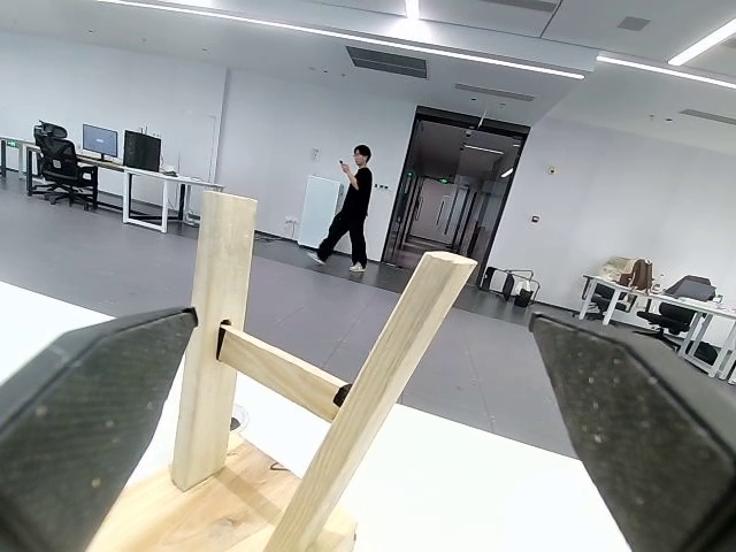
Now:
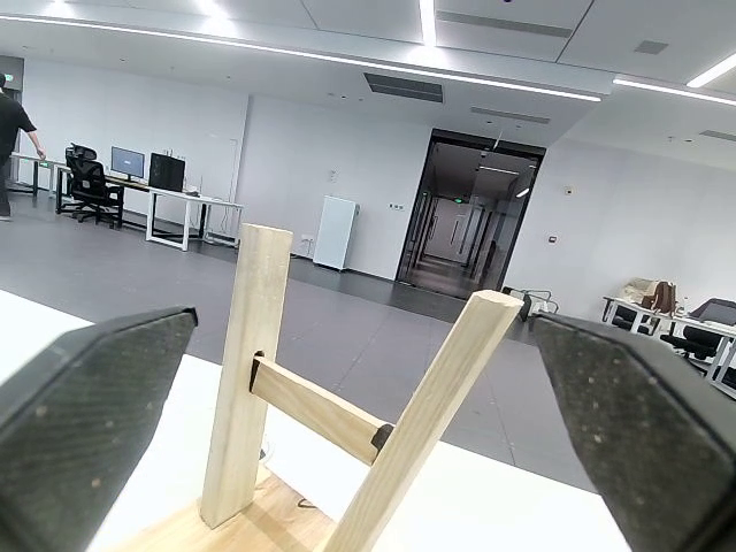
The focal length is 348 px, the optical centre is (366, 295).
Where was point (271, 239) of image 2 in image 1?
[234, 207]
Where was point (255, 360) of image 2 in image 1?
[221, 328]
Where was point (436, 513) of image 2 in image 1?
[406, 474]
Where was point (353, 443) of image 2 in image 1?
[317, 403]
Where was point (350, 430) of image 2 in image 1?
[313, 391]
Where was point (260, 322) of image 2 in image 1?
[225, 291]
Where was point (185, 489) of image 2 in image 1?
[158, 457]
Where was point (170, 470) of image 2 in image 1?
hidden
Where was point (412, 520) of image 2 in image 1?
[382, 481]
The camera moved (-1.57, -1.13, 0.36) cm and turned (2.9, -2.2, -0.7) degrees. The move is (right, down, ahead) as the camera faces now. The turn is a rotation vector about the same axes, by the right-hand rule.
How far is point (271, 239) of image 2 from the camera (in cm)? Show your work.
In image 1: (234, 207)
Lens distortion: small
Corrected for the turn = (234, 207) rotated by (-2.9, 2.2, 0.7) degrees = (251, 225)
Parallax in x = 251 - 271 = -20 px
Pixels from centre = 251 - 366 = -115 px
Depth = (focal length * move right - pixels from centre * move ahead) / parallax = (348 * (-1.57) - (-115) * 0.36) / (-20) = (-546.36 - (-41.4)) / (-20) = -504.96 / (-20) = 25.2 cm
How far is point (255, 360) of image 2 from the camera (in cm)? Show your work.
In image 1: (221, 328)
Lens distortion: small
Corrected for the turn = (221, 328) rotated by (-2.9, 2.2, 0.7) degrees = (235, 344)
Parallax in x = 235 - 255 = -20 px
Pixels from centre = 235 - 366 = -131 px
Depth = (focal length * move right - pixels from centre * move ahead) / parallax = (348 * (-1.57) - (-131) * 0.36) / (-20) = (-546.36 - (-47.16)) / (-20) = -499.2 / (-20) = 25.0 cm
